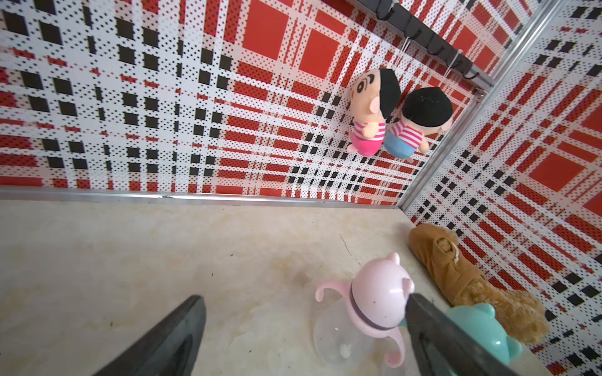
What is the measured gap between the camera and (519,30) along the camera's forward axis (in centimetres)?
57.9

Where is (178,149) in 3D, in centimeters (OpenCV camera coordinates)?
(-26.8, -7.3, 45.0)

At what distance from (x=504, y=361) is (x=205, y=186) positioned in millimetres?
578

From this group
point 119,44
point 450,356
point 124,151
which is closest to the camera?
point 450,356

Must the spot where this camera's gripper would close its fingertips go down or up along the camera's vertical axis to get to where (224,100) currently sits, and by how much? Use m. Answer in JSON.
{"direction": "up", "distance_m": 0.210}

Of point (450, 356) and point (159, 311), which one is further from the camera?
point (159, 311)

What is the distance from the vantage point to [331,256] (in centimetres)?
49.0

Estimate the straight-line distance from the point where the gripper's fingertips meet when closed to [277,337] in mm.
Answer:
281

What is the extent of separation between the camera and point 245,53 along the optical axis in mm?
383

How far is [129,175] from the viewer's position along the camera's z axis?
17.42 inches

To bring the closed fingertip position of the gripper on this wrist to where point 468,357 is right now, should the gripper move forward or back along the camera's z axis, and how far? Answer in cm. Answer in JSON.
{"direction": "back", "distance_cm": 3.5}

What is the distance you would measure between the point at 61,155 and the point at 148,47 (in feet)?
0.805

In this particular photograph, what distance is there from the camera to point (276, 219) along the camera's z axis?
518 mm

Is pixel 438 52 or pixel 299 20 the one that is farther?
pixel 438 52

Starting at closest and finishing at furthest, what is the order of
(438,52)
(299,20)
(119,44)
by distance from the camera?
(119,44) → (299,20) → (438,52)

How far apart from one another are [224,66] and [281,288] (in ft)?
1.287

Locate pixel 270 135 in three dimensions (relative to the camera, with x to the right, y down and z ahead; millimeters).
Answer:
(-81, -115, 510)

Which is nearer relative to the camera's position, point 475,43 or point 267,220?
point 267,220

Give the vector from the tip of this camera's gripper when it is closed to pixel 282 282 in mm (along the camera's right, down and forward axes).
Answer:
(-40, 118, 297)

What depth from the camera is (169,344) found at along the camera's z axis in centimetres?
7.4

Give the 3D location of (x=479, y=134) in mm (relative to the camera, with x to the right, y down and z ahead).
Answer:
(563, -154, 678)

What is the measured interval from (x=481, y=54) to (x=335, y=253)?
0.645m

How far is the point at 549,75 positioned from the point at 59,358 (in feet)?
3.495

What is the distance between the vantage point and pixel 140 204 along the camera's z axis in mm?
411

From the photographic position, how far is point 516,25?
56.6cm

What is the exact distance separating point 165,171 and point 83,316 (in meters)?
0.280

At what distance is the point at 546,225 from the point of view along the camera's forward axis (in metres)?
0.545
